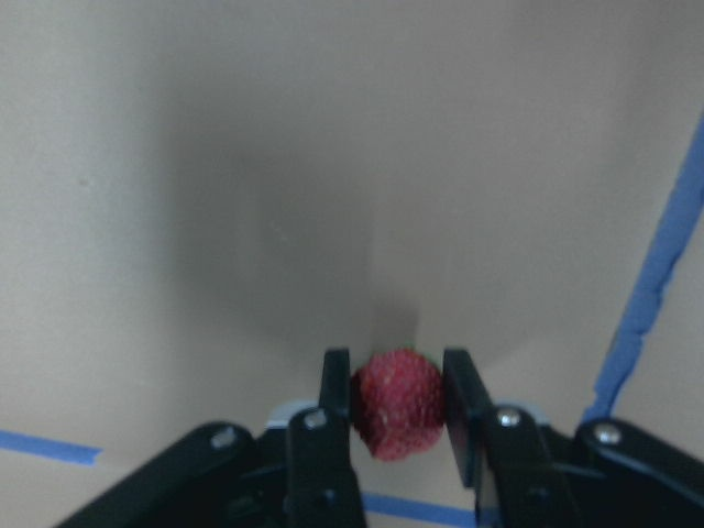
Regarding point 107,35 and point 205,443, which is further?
point 107,35

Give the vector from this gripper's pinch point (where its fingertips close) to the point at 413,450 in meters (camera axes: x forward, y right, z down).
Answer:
(-0.010, 0.004, 0.016)

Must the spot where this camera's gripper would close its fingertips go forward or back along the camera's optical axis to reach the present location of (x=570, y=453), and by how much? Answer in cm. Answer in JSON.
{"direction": "back", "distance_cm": 5.1}

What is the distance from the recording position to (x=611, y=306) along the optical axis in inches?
5.97

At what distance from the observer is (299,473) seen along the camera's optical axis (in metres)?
0.089

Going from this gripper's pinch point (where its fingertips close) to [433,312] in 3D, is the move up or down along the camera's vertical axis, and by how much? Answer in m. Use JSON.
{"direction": "up", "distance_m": 0.023}

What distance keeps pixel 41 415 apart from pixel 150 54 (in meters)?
0.140

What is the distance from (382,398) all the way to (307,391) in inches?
1.36

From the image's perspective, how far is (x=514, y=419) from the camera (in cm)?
11.2

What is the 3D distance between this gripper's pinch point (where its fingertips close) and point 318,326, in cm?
3.1

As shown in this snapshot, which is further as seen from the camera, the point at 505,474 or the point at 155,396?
the point at 155,396

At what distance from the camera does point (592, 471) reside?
0.102 m

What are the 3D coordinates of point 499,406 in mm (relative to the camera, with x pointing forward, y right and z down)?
(121, 33, 34)

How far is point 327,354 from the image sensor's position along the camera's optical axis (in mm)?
153

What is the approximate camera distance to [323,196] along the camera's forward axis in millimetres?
146

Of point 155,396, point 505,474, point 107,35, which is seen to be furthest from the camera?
point 155,396

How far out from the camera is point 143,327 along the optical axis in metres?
0.170

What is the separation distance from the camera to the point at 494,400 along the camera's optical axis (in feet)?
0.554

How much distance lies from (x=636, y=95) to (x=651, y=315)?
0.064m

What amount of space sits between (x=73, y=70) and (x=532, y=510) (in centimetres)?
15.1

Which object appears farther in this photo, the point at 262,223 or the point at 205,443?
the point at 262,223

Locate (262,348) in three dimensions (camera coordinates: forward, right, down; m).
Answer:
(0.169, -0.032, 0.028)

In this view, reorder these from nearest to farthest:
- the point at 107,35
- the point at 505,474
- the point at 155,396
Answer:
1. the point at 505,474
2. the point at 107,35
3. the point at 155,396

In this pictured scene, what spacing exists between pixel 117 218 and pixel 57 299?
0.129 ft

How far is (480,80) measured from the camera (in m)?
0.130

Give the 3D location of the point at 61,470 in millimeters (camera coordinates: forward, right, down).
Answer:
(202, -118, 82)

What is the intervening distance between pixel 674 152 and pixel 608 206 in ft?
0.067
